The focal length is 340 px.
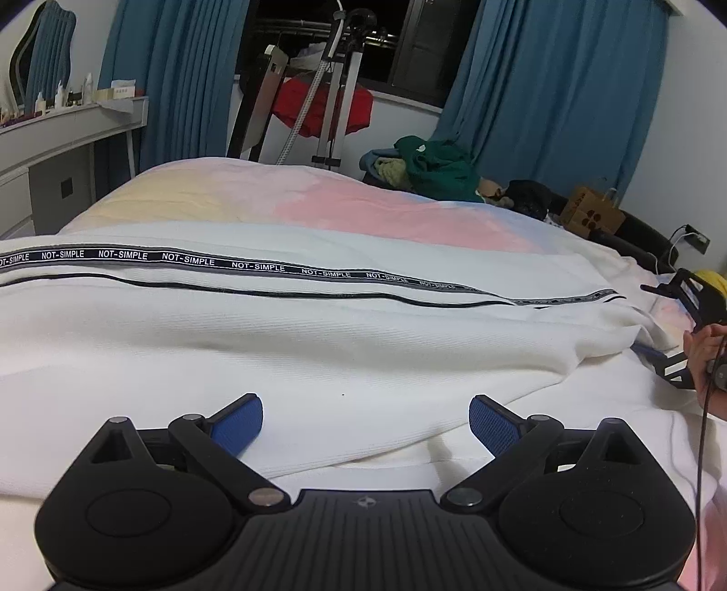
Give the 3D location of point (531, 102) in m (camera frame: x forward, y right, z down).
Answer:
(1.430, 0.885, -1.188)

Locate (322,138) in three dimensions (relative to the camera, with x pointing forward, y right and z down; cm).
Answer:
(120.4, -18.7, -71.6)

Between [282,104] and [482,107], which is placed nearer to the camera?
[282,104]

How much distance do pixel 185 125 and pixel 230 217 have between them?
5.017 ft

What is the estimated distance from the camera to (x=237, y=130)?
835mm

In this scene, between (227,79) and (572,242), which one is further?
(227,79)

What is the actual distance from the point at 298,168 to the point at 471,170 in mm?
1158

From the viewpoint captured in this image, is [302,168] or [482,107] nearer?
[302,168]

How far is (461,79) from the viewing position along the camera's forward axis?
135.0 cm

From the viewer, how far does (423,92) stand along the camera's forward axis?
1.576m

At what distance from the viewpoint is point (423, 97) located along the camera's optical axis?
151.7 centimetres

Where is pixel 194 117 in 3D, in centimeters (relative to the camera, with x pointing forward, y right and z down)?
(134.2, -89.4, -103.3)

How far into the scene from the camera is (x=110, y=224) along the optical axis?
1.000 feet

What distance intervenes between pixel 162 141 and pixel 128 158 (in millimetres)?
211

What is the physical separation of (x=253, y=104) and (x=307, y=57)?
145.8cm

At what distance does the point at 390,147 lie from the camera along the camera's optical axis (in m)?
1.602

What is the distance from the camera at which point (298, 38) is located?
1.575 metres

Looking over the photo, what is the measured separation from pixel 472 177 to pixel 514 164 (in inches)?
18.92

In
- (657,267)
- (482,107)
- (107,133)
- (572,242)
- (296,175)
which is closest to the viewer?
(296,175)

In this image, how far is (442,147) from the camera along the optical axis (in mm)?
1375

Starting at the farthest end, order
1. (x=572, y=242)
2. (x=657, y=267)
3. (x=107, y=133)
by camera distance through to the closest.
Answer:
1. (x=657, y=267)
2. (x=107, y=133)
3. (x=572, y=242)

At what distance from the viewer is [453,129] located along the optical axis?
59.55 inches

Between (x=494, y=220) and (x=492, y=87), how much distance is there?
52.91 inches
